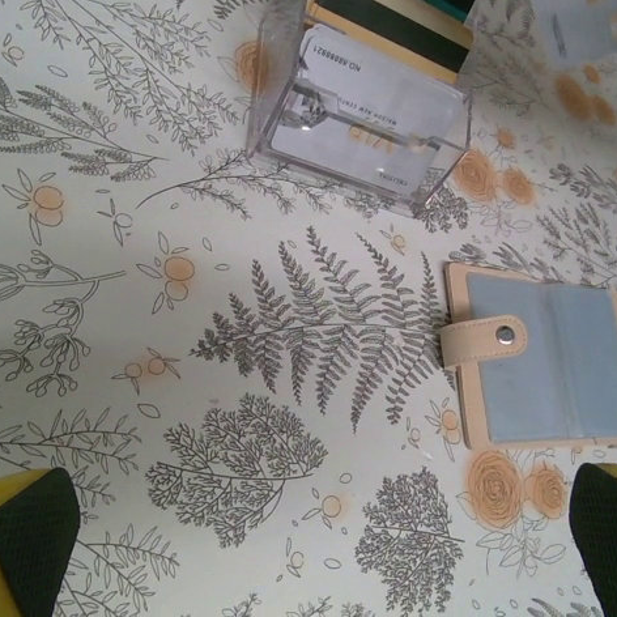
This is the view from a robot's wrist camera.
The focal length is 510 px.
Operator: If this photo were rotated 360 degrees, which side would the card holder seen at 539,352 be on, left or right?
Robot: Right
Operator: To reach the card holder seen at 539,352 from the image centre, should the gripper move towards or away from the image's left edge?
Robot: Away from
